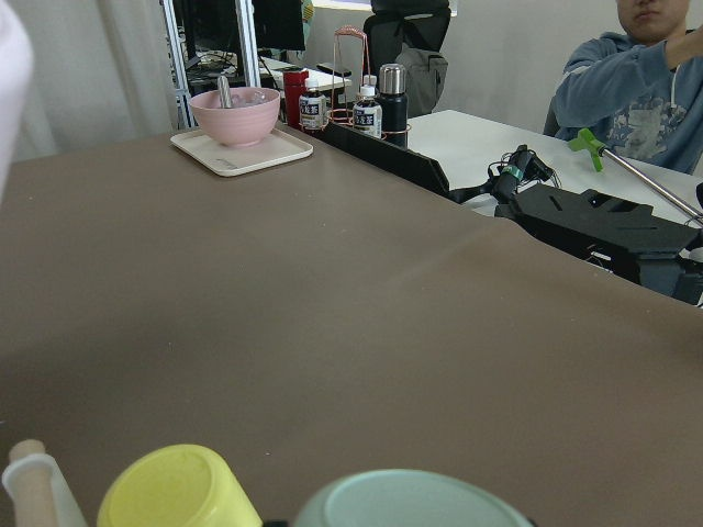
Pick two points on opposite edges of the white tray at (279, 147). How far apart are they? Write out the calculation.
True span: about 26.3 cm
Edges: (187, 153), (311, 151)
Apparent span = sqrt((311 - 187)^2 + (153 - 151)^2) = 124 px
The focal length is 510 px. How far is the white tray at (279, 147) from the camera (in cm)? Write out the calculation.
Depth = focal length * true span / apparent span = 510 * 26.3 / 124 = 108.2 cm
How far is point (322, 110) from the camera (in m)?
1.209
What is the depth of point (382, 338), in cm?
55.1
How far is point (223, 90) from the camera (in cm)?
114.1
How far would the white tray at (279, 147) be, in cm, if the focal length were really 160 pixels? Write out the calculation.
Depth = focal length * true span / apparent span = 160 * 26.3 / 124 = 33.9 cm
